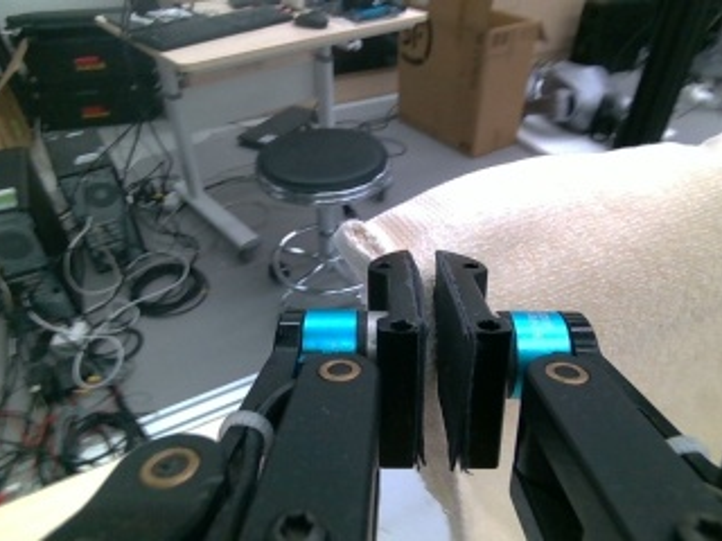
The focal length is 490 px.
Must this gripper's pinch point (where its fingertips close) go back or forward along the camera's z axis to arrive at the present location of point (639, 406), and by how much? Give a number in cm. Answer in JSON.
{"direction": "back", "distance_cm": 4.7}

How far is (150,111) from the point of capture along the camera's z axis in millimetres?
2500

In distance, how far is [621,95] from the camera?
215.2 centimetres

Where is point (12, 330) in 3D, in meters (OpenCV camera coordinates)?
(-0.884, 0.152, 1.259)

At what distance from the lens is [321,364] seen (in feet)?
0.237

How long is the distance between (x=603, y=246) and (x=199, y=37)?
1323 millimetres

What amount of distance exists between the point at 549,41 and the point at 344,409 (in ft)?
10.553

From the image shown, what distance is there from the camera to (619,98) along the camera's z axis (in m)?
2.132

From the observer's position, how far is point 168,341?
1.326m

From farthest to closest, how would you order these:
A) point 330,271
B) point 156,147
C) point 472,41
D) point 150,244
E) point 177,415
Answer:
point 156,147 > point 472,41 > point 150,244 > point 330,271 > point 177,415

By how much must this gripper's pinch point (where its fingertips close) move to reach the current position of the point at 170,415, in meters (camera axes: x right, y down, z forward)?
(-0.453, 0.329, 1.028)

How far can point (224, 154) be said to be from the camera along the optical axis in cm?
217.4

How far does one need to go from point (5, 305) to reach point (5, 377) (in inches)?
7.07

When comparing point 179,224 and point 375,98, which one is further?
point 375,98

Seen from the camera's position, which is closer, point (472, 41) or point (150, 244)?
point (150, 244)

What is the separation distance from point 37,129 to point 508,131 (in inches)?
85.14

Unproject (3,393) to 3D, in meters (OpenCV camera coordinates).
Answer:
(-0.847, 0.292, 1.176)

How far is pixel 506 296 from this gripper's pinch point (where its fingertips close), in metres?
0.052

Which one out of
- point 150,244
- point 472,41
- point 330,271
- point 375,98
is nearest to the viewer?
point 330,271

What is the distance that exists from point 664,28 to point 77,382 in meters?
1.649

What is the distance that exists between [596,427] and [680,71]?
144.2 centimetres

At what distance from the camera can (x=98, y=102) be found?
2.367 meters

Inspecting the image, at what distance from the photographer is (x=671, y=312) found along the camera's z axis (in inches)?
6.56

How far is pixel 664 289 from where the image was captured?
0.166 m

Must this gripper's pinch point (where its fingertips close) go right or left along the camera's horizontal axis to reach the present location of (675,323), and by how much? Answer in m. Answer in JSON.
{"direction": "right", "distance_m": 0.097}

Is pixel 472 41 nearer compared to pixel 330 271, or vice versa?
pixel 330 271

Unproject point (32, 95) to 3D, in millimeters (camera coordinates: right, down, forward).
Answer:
(-1471, -784, 2222)
